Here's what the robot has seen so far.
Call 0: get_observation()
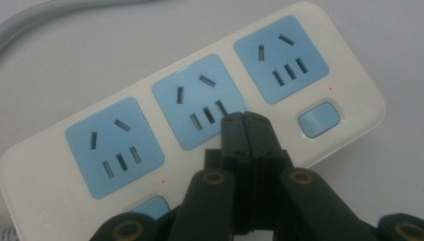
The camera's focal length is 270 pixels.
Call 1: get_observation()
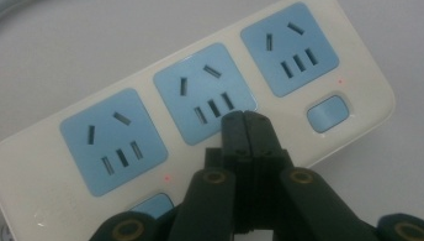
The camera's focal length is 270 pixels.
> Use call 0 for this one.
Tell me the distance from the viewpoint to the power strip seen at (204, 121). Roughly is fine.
Approximately 0.12 metres
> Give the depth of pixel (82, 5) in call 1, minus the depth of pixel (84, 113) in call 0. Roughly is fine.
0.03 metres
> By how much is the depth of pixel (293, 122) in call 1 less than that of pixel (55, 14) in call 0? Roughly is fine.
0.05 metres
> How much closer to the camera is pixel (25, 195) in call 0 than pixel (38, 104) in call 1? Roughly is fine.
0.03 metres
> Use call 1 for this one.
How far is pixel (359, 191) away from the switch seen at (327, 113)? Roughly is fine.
Approximately 0.06 metres
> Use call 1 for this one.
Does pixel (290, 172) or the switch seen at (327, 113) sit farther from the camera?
The switch seen at (327, 113)
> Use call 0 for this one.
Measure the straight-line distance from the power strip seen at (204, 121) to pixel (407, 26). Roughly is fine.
Approximately 0.14 metres
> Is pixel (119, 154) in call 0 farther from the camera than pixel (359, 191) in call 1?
No
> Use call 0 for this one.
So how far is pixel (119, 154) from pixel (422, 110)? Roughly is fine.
Approximately 0.16 metres
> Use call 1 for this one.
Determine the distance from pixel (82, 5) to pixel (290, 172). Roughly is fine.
Approximately 0.14 metres
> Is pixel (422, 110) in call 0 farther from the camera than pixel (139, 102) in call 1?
Yes
